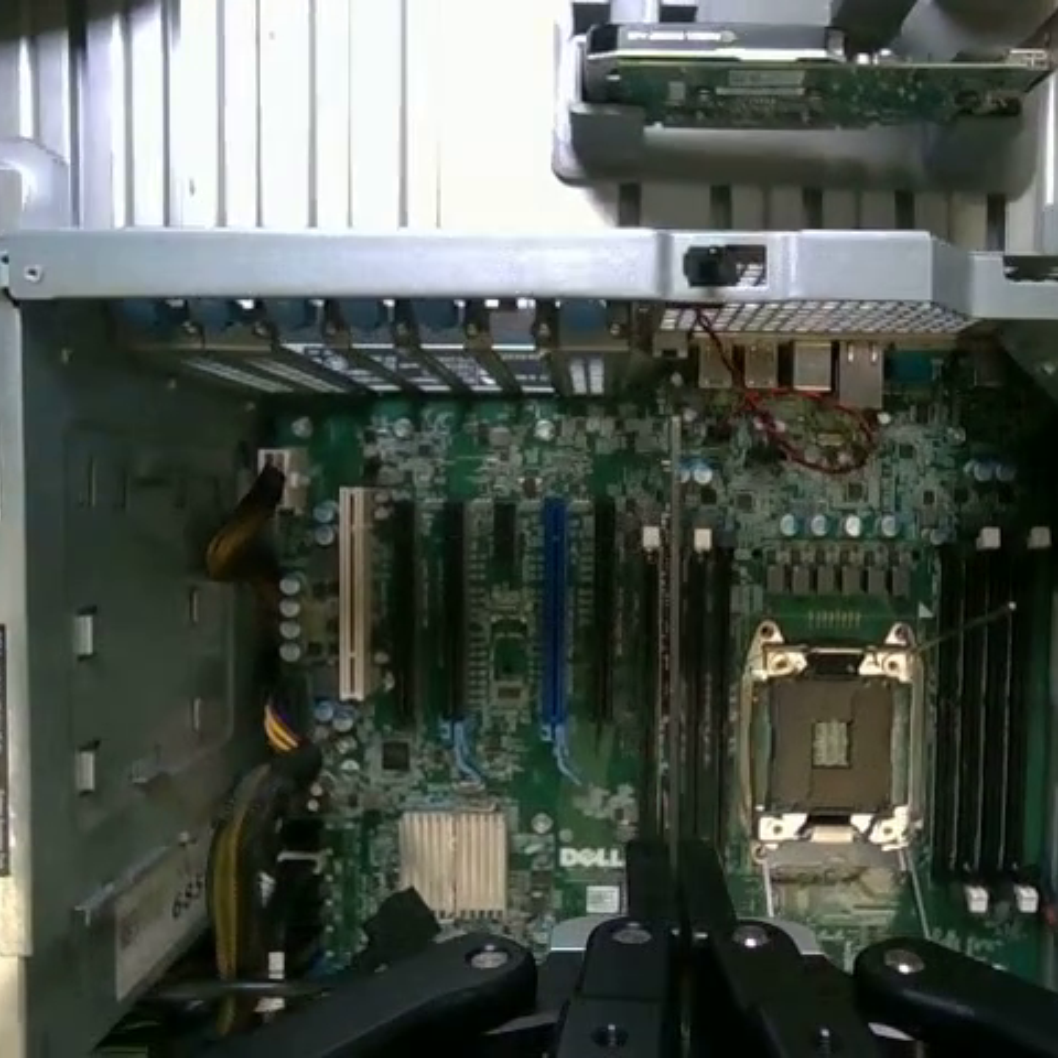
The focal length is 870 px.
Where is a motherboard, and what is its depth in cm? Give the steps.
Location: (699, 607)
Edges: (275, 651), (1038, 663)
Size in the image = sqrt((1038 - 275)^2 + (663 - 651)^2) = 763 px
True size ≈ 31.7 cm
Depth = focal length * true size / size in the image = 870 * 31.7 / 763 = 36.1 cm
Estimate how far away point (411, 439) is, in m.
0.360
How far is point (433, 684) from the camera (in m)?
0.363
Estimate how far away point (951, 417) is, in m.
0.360
